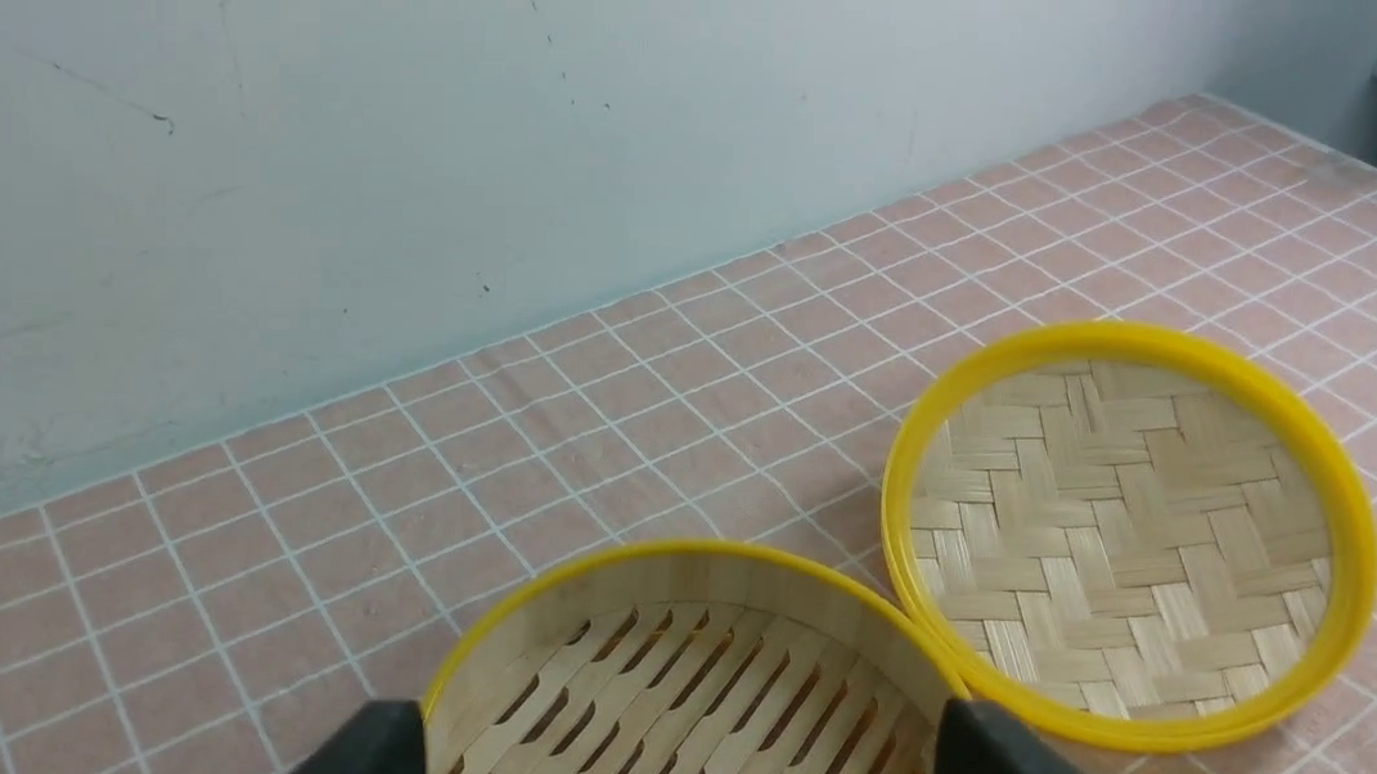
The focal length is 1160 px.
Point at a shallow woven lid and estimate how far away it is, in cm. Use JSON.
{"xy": [1123, 538], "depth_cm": 59.0}
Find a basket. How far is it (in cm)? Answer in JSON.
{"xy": [683, 709], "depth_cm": 50.1}
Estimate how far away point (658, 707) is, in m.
0.501
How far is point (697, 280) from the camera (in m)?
0.804
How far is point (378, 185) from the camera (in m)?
0.623
